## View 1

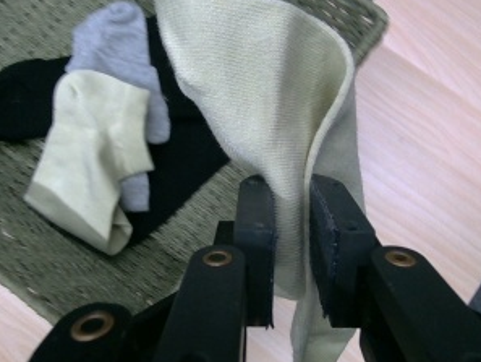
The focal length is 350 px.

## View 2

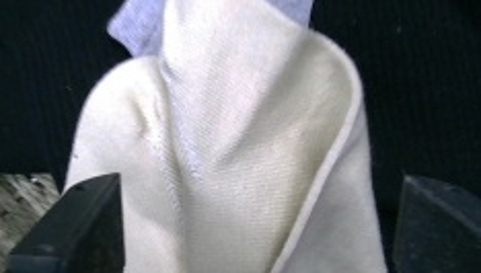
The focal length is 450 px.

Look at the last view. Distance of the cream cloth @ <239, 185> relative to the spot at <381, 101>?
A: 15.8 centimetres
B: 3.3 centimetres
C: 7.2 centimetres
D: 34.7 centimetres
C
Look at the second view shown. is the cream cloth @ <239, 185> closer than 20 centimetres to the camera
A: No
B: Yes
B
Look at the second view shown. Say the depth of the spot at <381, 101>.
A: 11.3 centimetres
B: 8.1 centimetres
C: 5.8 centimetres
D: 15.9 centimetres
D
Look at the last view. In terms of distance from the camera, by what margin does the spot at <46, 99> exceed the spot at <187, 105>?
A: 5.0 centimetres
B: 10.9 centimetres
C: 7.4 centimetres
A
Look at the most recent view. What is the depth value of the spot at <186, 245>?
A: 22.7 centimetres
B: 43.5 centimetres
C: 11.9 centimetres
C
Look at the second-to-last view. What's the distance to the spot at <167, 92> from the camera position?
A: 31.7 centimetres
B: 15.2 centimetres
A
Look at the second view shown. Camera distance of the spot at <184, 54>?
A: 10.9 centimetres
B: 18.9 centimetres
A
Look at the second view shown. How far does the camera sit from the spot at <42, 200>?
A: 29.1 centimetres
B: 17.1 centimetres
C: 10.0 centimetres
B
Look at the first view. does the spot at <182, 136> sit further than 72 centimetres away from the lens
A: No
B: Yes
A
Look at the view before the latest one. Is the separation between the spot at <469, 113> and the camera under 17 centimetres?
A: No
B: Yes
A
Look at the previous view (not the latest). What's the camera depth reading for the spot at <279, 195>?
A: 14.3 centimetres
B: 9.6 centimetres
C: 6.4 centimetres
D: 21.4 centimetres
B
